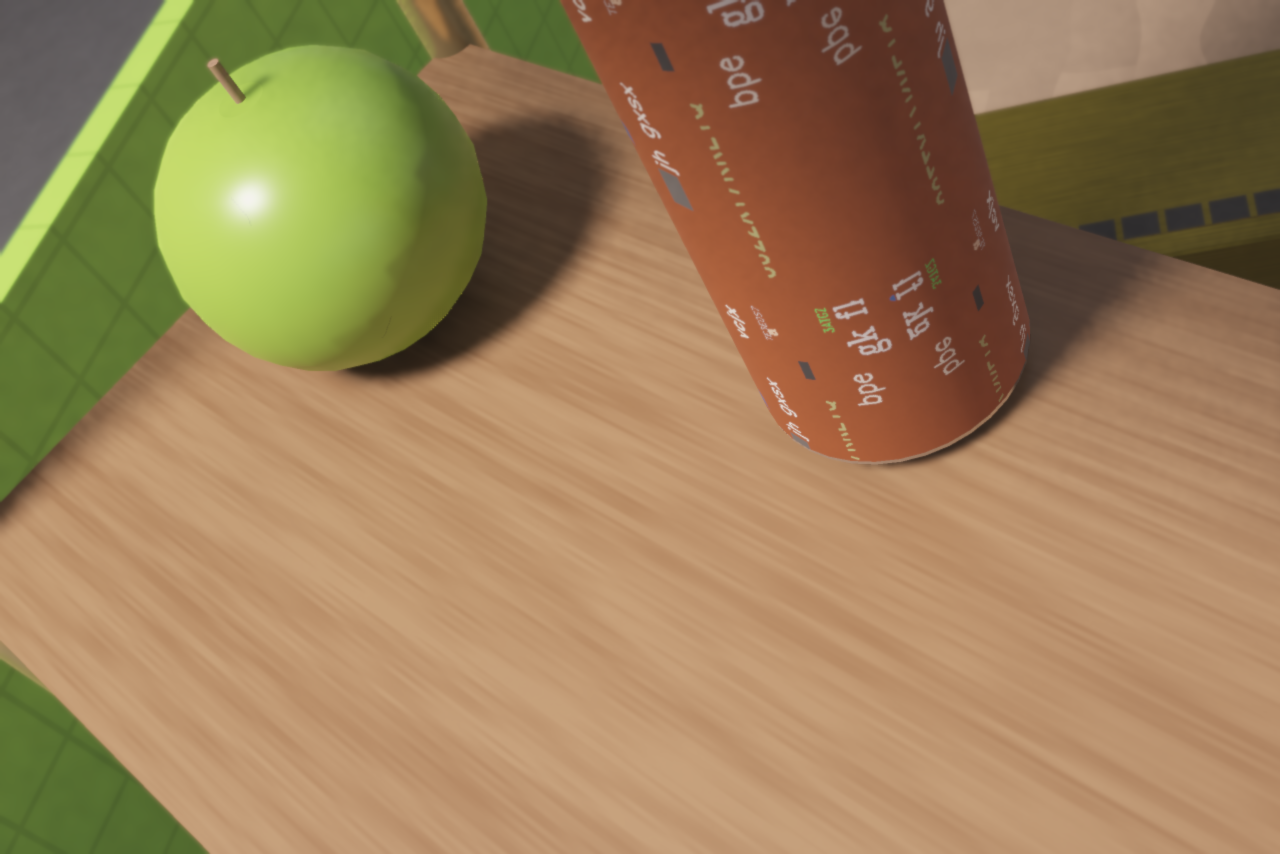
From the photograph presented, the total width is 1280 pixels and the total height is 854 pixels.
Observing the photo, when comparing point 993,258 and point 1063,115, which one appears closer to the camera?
point 993,258

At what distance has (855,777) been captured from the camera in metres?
0.24

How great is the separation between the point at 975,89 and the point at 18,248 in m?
0.49

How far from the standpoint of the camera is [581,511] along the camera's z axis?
30.0 cm

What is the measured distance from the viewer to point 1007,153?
73.5 cm

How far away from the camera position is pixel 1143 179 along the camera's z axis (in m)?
0.69

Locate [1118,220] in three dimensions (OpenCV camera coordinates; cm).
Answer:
(22.1, -9.5, 68.4)

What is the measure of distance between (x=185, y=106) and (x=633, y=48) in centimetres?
62.4

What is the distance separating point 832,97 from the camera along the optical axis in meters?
0.21

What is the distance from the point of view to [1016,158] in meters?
0.73

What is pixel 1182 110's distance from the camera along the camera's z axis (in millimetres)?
709

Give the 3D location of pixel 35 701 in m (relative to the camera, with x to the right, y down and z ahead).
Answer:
(-0.283, 0.128, 0.693)

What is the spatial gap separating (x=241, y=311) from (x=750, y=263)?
0.13 metres

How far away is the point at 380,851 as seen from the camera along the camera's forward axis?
0.27 metres

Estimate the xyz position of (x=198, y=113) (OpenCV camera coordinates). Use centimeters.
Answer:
(-9.4, -6.7, 31.6)

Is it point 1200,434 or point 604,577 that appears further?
point 604,577

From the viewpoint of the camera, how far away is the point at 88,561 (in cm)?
34.6

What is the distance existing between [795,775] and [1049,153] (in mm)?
542

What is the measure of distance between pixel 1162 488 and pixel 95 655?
0.23 meters

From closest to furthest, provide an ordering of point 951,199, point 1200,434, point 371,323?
point 951,199 → point 1200,434 → point 371,323

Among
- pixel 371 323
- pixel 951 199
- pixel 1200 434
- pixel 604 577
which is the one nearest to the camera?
pixel 951 199

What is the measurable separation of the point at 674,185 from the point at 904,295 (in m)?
0.04
